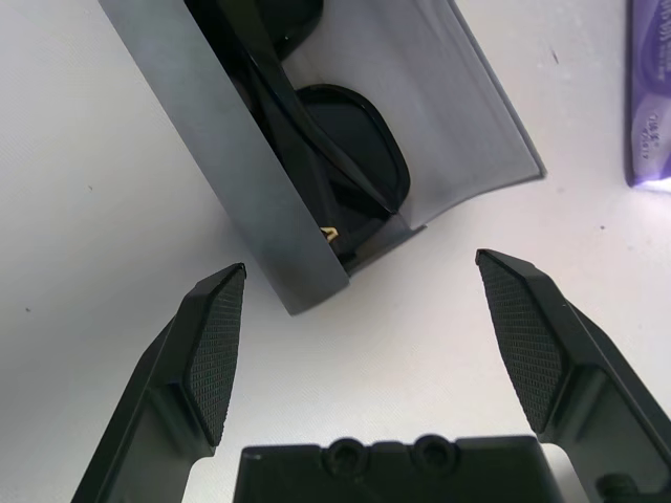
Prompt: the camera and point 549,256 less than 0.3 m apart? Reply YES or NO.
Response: YES

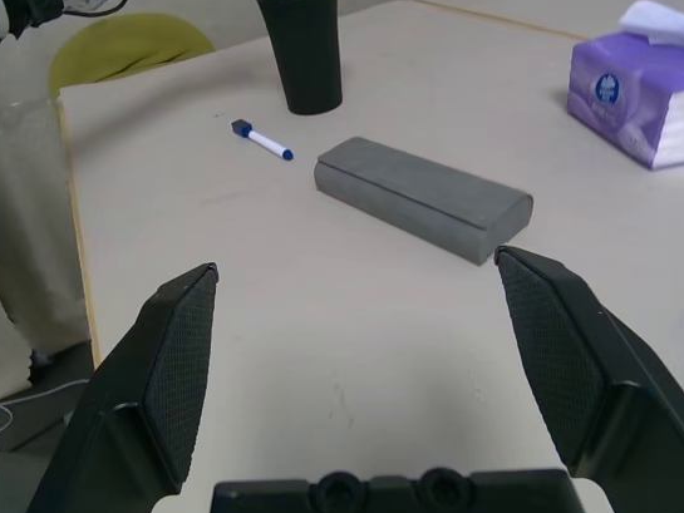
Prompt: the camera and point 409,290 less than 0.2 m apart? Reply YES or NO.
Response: NO

